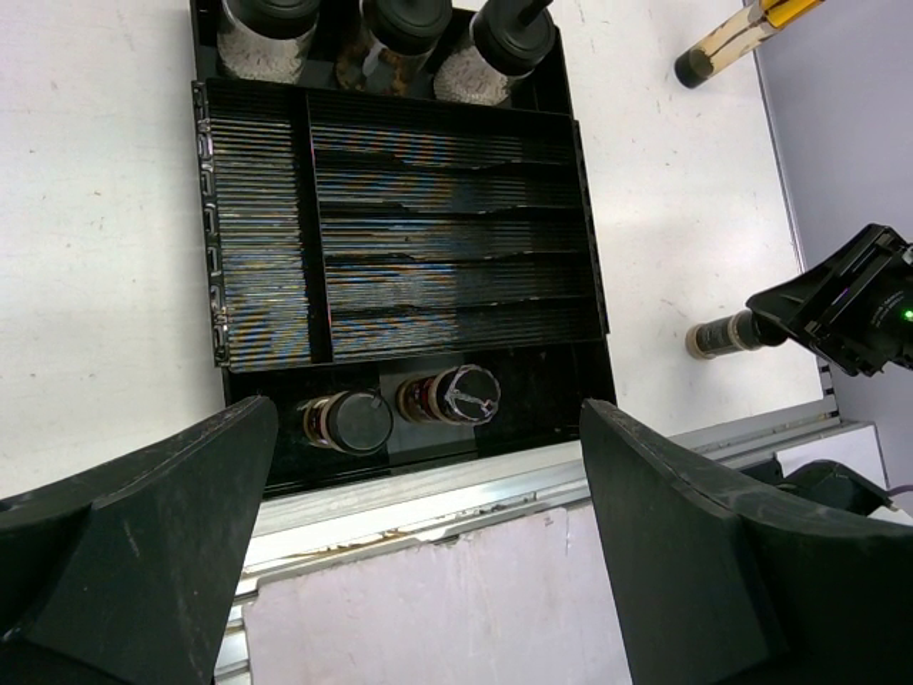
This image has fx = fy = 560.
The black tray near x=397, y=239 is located 35.0 cm from the end effector's fingertips.
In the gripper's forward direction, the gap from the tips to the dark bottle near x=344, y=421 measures 10.0 cm.
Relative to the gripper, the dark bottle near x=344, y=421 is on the left.
